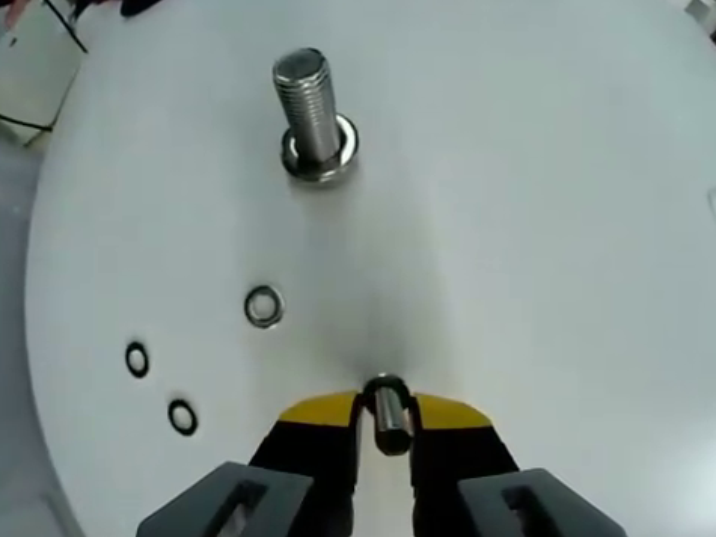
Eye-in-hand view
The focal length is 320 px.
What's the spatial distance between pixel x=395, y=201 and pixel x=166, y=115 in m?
Roughly 0.165 meters.
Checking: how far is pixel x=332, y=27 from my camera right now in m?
Roughly 0.178 meters.
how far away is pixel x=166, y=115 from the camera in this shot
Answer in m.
Roughly 0.169 meters.
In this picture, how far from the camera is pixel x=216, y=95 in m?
Roughly 0.169 meters.
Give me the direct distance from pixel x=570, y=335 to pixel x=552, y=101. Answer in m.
Roughly 0.147 meters.
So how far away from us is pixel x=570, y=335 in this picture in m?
Roughly 0.132 meters.
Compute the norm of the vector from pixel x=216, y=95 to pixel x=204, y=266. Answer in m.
Roughly 0.112 meters.
